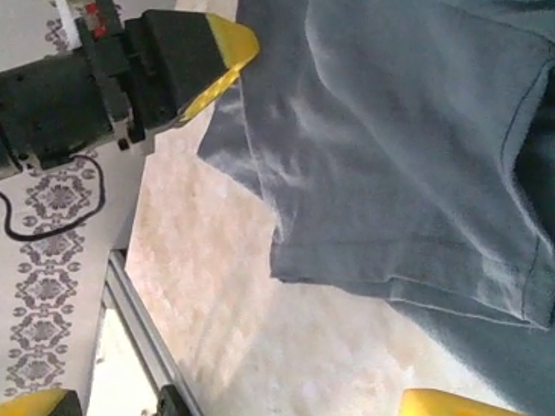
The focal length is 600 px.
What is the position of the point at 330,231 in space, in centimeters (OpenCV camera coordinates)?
(3.0, 1.3, 34.8)

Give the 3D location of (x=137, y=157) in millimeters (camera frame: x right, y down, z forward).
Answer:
(-157, -57, 659)

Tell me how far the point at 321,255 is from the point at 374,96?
10.0 centimetres

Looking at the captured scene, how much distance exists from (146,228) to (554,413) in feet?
1.454

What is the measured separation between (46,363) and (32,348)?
3.2cm

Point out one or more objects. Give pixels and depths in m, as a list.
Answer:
- t-shirt [464, 5]: 0.254 m

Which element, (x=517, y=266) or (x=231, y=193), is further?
(x=231, y=193)

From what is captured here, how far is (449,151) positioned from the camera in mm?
264

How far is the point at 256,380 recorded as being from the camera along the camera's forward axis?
418 mm

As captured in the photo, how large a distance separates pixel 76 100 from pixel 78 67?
0.018 metres

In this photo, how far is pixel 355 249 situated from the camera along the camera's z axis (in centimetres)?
32.7

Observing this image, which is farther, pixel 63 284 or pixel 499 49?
pixel 63 284

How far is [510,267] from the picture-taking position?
0.245 m

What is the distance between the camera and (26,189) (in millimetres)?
612

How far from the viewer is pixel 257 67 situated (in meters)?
0.399

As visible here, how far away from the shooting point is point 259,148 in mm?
399

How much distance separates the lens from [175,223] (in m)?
0.543

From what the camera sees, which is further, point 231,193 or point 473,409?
point 231,193
